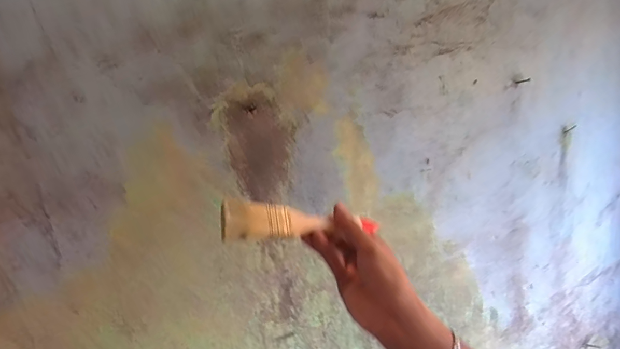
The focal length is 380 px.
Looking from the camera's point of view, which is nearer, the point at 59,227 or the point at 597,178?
the point at 59,227

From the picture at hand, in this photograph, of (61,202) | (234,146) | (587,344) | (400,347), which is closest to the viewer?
(400,347)

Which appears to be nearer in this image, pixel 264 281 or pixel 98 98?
pixel 98 98

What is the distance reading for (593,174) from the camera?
952mm

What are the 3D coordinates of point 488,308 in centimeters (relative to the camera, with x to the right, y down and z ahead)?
(40.1, 30.0, 84.8)

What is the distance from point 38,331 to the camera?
47.8 centimetres

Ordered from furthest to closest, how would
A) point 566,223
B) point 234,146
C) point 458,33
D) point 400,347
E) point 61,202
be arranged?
point 566,223 → point 458,33 → point 234,146 → point 61,202 → point 400,347

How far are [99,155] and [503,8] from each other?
0.70 m

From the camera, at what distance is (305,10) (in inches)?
22.19

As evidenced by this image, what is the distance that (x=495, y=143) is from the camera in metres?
0.76

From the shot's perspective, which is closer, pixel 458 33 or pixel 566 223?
pixel 458 33

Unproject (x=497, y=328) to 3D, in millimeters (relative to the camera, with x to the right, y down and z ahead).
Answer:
(435, 356, 873)

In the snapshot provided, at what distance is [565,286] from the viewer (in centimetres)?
94.5

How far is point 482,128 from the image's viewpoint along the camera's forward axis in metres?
0.73

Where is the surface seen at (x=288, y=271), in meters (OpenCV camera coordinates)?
(-0.036, 0.161, 0.627)

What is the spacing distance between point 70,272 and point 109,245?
0.05 m

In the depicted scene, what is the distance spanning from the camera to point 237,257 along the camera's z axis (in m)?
0.59

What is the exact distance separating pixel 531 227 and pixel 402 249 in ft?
1.15

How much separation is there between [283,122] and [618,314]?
41.78 inches

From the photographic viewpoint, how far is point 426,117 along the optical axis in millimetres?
695

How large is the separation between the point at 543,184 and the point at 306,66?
0.61 m

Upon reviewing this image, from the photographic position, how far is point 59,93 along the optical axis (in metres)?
0.45

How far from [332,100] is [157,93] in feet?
0.85
